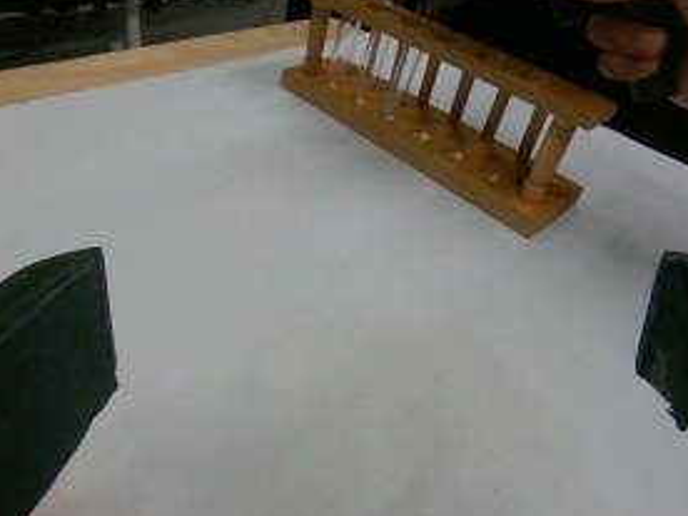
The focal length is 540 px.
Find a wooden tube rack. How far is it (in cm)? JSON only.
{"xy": [502, 178], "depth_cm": 36.5}
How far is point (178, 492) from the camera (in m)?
0.19
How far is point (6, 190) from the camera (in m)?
0.30
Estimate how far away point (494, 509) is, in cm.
20.5
